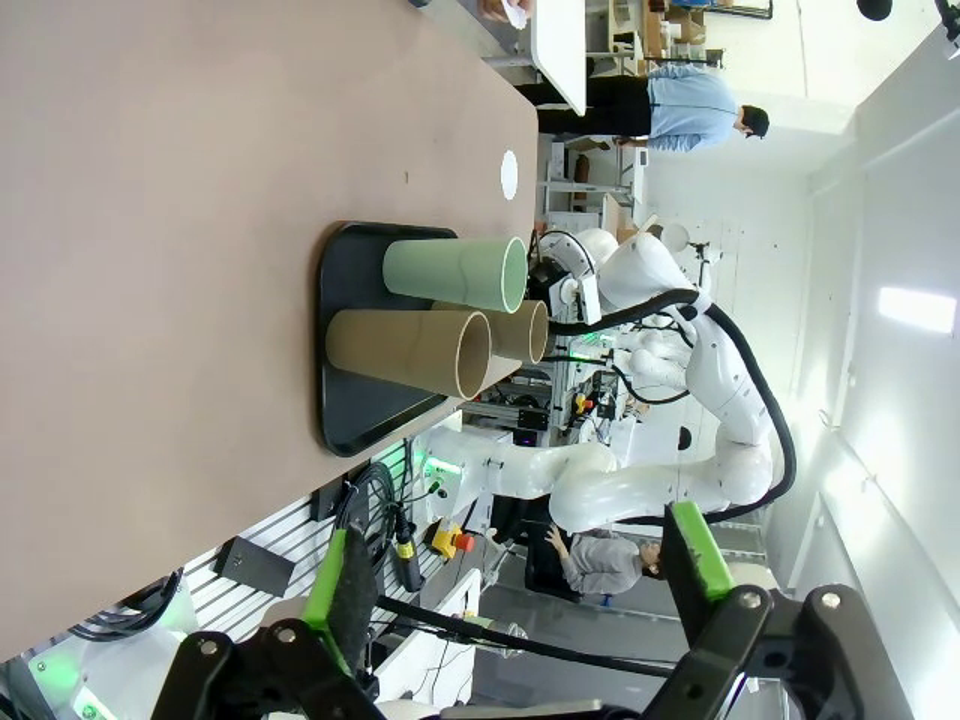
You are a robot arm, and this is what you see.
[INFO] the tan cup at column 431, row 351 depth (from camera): 499 mm
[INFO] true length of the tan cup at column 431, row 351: 170 mm
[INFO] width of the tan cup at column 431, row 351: 72 mm
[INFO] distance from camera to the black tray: 641 mm
